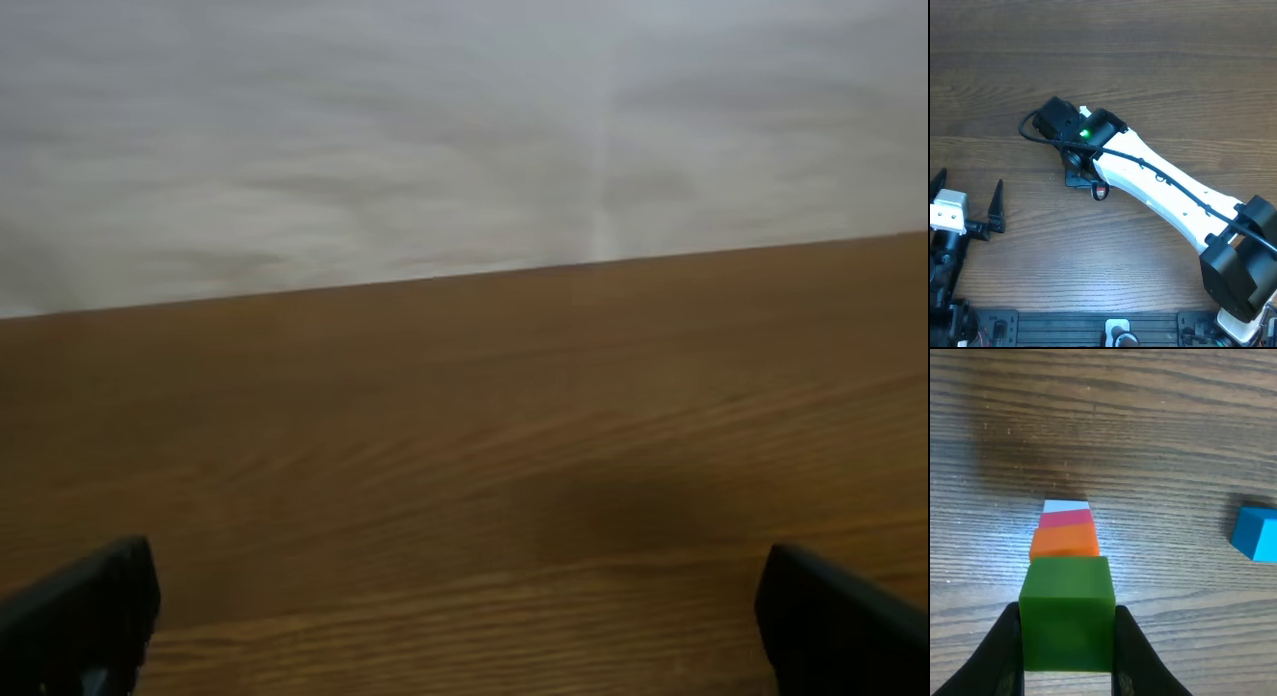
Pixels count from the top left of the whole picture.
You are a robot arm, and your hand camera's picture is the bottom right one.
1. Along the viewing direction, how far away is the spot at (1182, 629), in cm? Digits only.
22.7
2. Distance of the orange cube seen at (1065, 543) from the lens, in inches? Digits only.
4.7
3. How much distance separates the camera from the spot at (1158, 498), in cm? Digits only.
19.4
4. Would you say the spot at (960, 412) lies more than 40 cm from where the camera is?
No
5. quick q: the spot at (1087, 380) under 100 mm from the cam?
No
